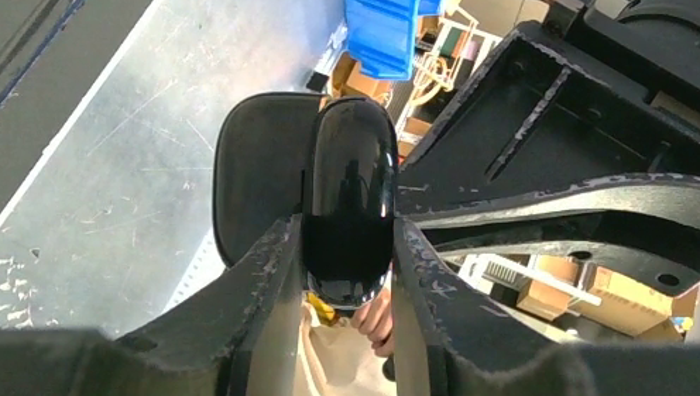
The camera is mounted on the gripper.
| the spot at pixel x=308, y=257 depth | 14.2 cm. |
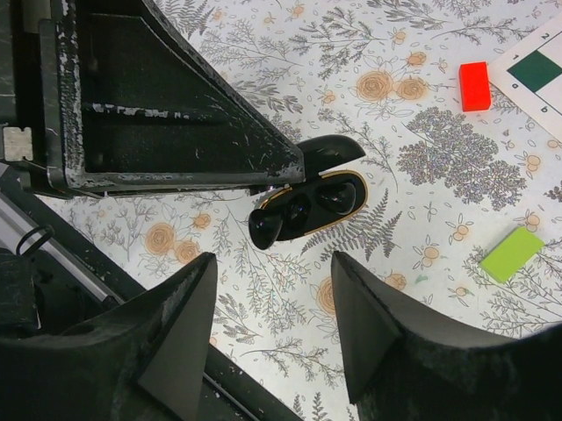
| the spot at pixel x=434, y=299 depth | 35.0 cm. |
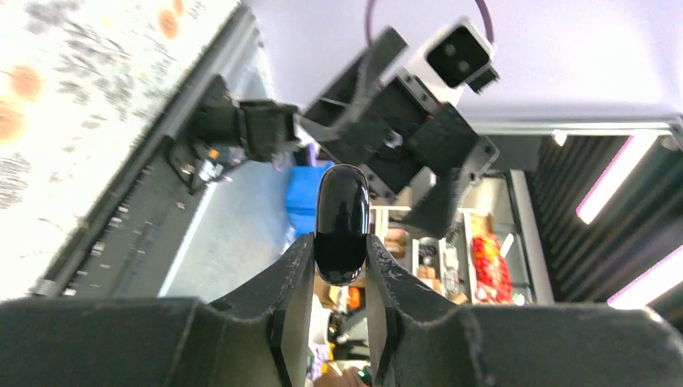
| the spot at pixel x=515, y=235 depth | 442.9 cm. |
